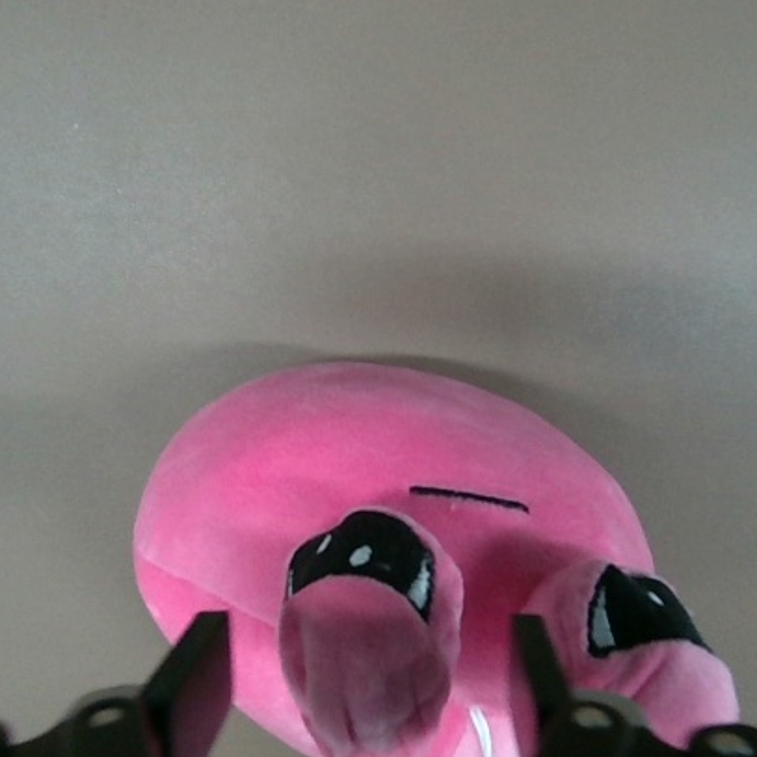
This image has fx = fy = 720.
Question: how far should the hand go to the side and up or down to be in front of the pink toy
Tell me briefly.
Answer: Translate 0.1 centimetres right and 3.4 centimetres up.

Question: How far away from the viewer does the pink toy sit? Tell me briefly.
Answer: That's 17.4 centimetres.

